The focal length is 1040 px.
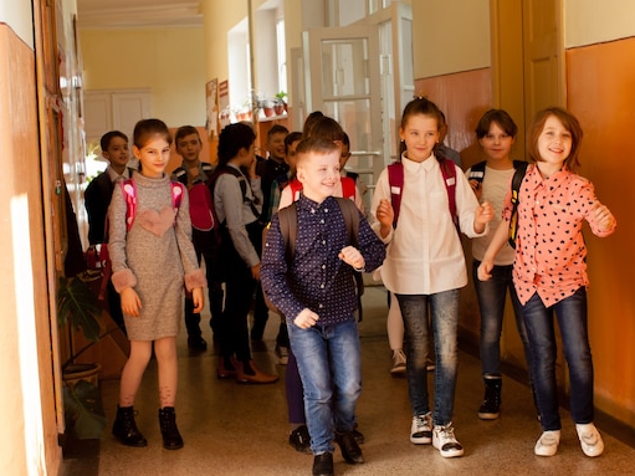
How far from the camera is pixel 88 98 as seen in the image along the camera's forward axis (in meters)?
22.2

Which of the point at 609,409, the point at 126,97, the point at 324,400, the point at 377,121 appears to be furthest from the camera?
the point at 126,97

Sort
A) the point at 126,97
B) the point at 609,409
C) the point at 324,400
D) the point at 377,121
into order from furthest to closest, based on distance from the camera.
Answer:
the point at 126,97 > the point at 377,121 > the point at 609,409 > the point at 324,400

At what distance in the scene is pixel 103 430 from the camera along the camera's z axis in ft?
14.7

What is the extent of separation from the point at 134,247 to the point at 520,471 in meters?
1.79

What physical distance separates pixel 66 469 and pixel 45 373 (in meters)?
0.64

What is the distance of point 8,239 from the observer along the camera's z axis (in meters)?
3.00

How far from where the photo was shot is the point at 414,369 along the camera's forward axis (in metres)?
4.32

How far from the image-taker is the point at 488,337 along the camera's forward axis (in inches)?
185

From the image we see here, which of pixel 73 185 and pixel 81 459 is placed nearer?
pixel 81 459

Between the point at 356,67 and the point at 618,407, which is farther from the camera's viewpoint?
the point at 356,67

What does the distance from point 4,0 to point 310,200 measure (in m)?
1.37

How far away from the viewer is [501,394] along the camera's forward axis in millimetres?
5109

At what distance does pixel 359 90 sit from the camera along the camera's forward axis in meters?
8.84

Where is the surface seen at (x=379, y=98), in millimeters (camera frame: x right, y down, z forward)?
(527, -1180, 8799)

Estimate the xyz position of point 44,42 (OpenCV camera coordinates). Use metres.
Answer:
(-1.14, -0.81, 4.33)

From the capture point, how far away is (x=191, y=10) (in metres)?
19.8

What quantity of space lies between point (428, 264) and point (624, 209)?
35.6 inches

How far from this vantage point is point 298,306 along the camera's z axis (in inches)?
147

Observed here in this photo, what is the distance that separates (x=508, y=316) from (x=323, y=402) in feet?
7.00

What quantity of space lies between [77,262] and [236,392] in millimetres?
1073

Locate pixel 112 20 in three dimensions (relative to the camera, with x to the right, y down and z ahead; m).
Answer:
(-3.99, -4.24, 20.20)
